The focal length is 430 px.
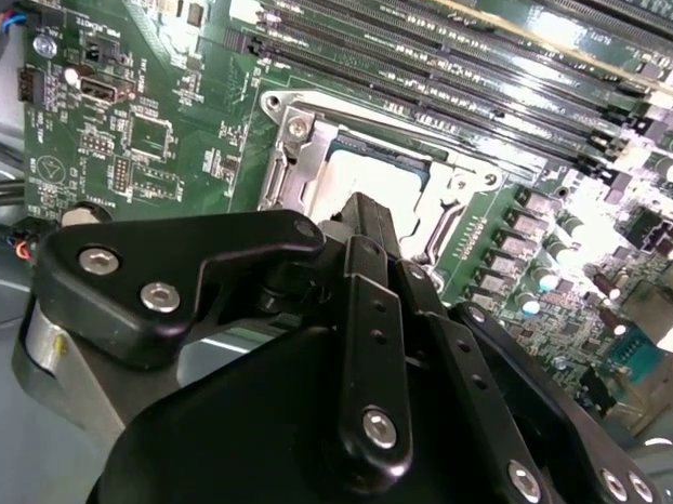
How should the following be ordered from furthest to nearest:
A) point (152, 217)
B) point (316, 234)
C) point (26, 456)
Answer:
point (152, 217) > point (26, 456) > point (316, 234)

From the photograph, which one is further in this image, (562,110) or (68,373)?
(562,110)

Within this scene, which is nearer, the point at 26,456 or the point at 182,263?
the point at 182,263

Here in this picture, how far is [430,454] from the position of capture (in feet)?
0.242

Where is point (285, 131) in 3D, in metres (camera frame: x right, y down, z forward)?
(-0.020, -0.048, 0.169)

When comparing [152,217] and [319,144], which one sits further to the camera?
[152,217]

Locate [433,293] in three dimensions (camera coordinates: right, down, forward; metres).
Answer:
(0.028, 0.012, 0.123)

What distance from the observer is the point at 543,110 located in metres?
0.165

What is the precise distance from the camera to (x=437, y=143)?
0.173m

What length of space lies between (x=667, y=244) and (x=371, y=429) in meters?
0.185

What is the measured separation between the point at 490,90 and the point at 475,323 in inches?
3.73

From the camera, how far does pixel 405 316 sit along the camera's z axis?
0.364ft

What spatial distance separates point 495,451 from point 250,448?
40mm

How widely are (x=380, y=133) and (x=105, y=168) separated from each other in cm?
11.9

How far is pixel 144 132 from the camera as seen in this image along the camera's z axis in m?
0.176

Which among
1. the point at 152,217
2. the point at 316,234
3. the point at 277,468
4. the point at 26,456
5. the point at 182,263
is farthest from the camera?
the point at 152,217

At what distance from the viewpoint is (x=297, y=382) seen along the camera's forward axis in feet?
0.250

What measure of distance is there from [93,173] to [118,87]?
42mm

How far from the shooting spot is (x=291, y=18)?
0.151 m

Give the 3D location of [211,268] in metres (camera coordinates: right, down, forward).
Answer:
(-0.026, 0.003, 0.088)

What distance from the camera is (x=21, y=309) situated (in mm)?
196

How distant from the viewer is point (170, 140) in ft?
0.582

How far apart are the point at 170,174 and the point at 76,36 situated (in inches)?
2.39
